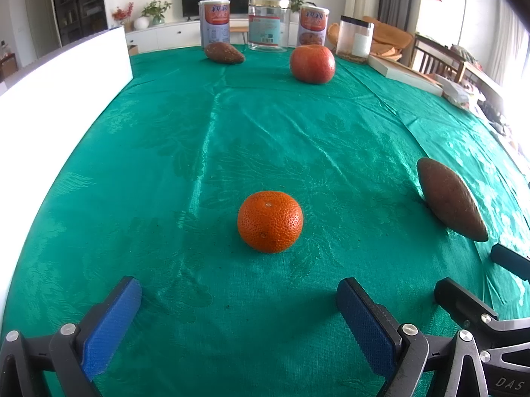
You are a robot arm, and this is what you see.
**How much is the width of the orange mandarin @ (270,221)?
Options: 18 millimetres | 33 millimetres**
33 millimetres

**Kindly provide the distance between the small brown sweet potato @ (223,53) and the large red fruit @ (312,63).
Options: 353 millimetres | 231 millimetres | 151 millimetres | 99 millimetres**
151 millimetres

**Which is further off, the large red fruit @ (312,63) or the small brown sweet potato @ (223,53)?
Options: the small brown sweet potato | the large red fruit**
the small brown sweet potato

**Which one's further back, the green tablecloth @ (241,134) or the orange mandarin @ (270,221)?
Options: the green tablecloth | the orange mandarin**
the green tablecloth

